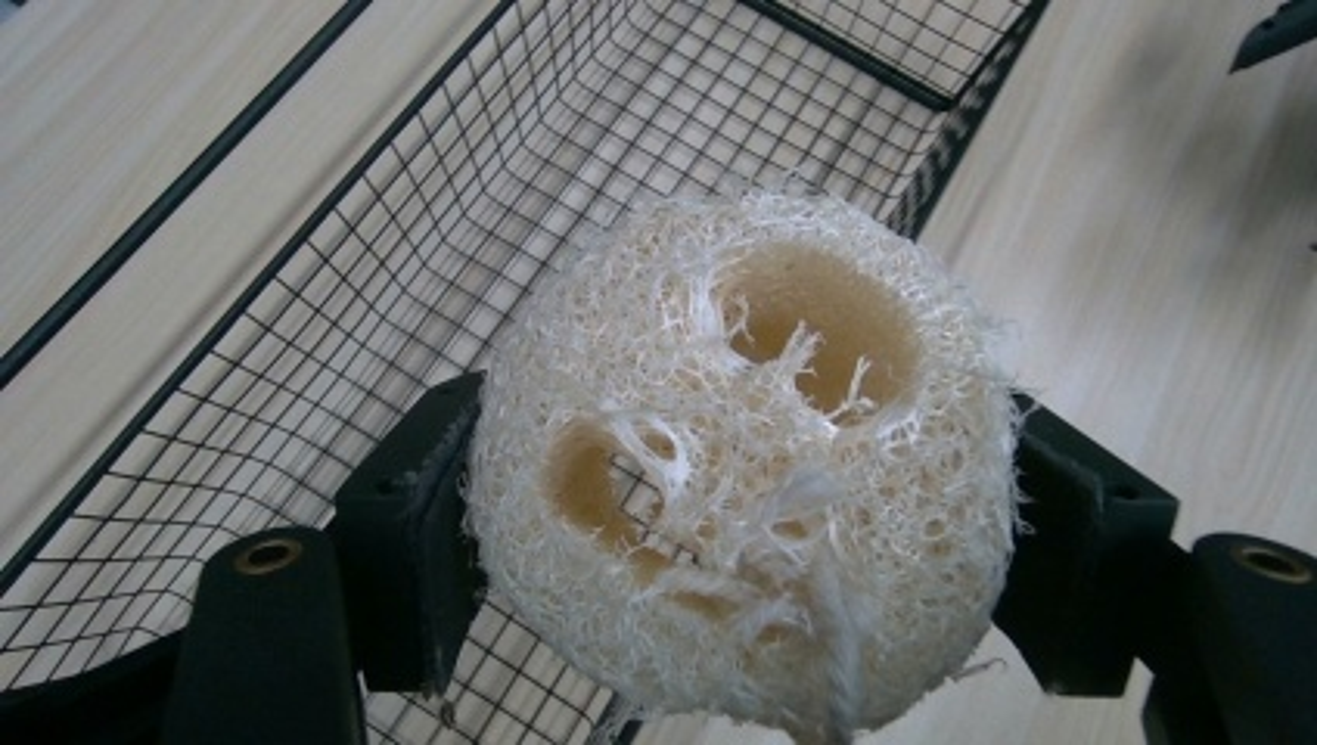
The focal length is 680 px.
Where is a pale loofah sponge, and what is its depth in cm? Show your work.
Location: (747, 467)
Edge pixels: (486, 399), (1013, 517)
Span in the image = √((1013 − 486)² + (517 − 399)²) = 540 px
True span ≈ 5.3 cm
Distance from the camera = focal length × true span / span in the image = 680 × 5.3 / 540 = 6.7 cm
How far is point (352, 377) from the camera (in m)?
0.253
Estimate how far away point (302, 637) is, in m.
0.054
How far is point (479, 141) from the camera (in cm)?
27.0
